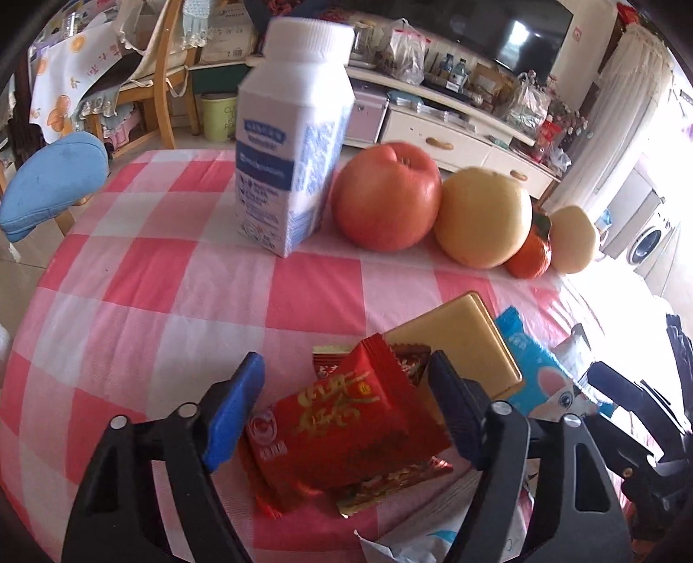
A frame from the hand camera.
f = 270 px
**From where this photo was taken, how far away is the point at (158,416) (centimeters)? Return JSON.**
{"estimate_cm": 9.0}

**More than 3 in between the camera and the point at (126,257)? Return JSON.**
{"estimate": true}

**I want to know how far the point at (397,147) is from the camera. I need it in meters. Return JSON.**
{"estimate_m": 0.152}

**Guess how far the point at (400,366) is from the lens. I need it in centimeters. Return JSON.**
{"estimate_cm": 9.6}

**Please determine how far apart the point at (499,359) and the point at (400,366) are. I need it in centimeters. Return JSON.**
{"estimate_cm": 5.4}

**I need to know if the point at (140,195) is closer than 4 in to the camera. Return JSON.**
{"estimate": false}

